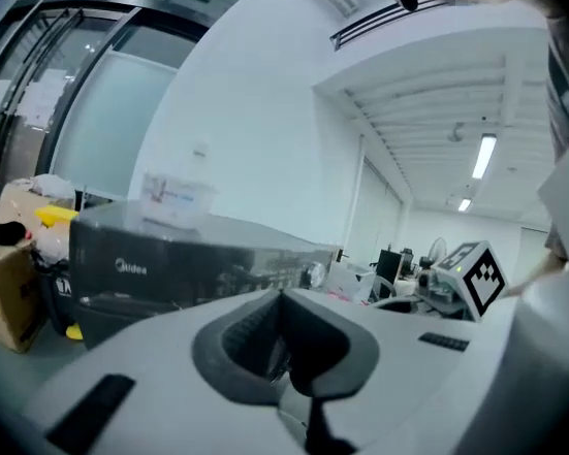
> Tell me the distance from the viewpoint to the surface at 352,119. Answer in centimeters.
Estimated at 171.5cm.
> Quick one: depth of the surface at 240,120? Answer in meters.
The depth is 0.962m.
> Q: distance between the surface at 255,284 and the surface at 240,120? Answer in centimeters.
It comes to 115.7cm.
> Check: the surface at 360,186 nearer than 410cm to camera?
Yes.
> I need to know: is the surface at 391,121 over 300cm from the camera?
No.
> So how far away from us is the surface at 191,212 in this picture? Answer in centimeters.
Around 24.5cm.
